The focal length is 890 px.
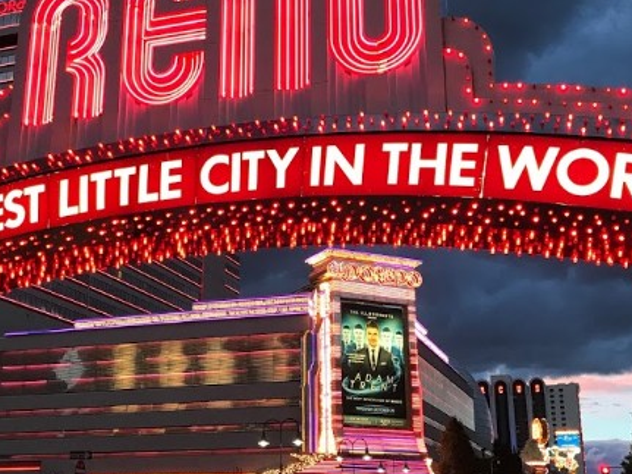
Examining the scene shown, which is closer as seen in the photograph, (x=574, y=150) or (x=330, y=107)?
(x=574, y=150)

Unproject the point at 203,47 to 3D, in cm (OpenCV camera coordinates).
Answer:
(-184, -309, 1444)

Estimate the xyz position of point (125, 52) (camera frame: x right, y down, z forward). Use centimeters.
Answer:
(-317, -308, 1471)

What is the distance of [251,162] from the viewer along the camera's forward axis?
12458mm

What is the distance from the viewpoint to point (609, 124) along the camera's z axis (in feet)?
36.9

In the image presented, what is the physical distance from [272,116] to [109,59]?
3141mm

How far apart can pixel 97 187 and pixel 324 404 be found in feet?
217

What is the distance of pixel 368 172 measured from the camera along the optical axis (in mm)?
12004

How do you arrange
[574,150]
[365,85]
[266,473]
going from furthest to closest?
[266,473] → [365,85] → [574,150]

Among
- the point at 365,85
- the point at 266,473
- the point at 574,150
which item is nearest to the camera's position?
the point at 574,150

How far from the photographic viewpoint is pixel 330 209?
1260 cm

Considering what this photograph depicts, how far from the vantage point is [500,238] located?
12889 millimetres

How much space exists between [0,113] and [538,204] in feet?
31.5

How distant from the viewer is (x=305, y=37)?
45.7ft

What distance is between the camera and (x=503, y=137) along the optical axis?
38.1ft

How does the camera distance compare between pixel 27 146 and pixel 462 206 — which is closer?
pixel 462 206

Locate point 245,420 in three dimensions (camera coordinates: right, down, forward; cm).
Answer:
(-629, 1627, 7975)

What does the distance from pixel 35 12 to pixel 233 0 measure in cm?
375

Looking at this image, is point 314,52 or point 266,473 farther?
point 266,473

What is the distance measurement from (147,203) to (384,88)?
389 centimetres

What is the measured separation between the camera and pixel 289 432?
78.7 m

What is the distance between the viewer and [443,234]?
42.7ft

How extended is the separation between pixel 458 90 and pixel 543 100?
1208 millimetres
